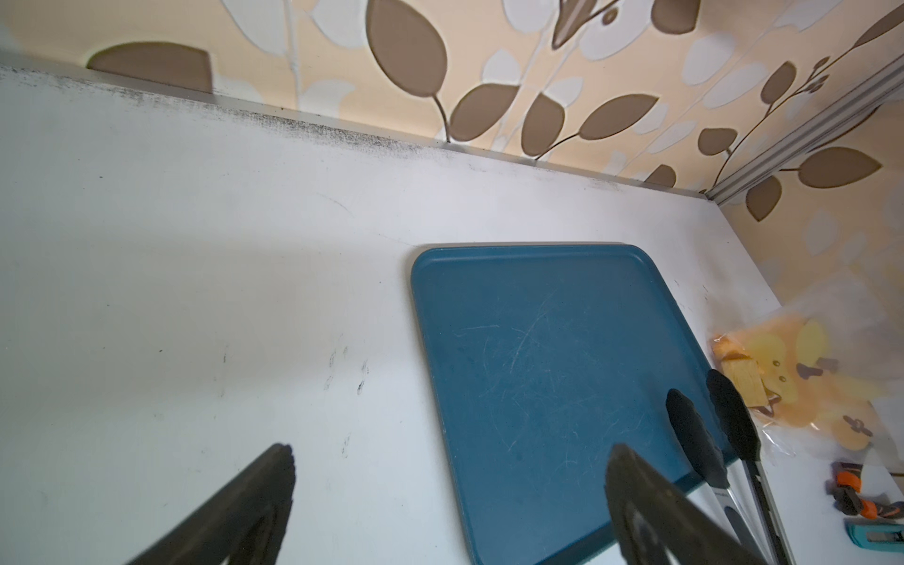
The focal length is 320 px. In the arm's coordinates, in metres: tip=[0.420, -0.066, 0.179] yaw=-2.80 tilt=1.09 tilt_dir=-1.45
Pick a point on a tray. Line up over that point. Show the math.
Tray: at (537, 341)
Going straight down, the gripper lands at: (360, 482)
Gap right in the picture ≈ 0.159 m
Gap up in the picture ≈ 0.119 m
Picture right, in the arm's axes = (cos(yaw), sin(yaw)) = (cos(-2.80), sin(-2.80)) = (-0.942, -0.335)
Picture up, in the arm's axes = (-sin(yaw), cos(yaw)) = (0.335, -0.942)
Move = gap right · picture right + gap up · picture up = 0.159 · (-0.942, -0.335) + 0.119 · (0.335, -0.942) = (-0.110, -0.165) m
Goal = tip + move = (0.420, -0.066) + (-0.110, -0.165) = (0.310, -0.231) m
Distance to move = √((-0.110)² + (-0.165)²) = 0.198 m
Lined up before moving (within 0.02 m)? 0.198 ≥ 0.02, so no
